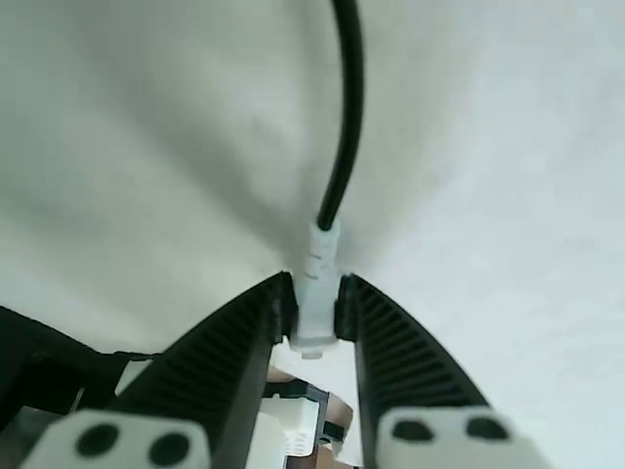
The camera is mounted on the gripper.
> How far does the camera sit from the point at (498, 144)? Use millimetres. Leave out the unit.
85
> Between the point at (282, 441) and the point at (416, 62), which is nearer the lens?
point at (416, 62)
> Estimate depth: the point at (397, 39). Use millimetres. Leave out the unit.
73
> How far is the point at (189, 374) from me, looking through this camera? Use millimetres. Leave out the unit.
91
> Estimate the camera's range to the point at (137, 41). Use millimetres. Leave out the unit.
82
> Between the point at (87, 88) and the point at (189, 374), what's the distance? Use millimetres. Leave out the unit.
63
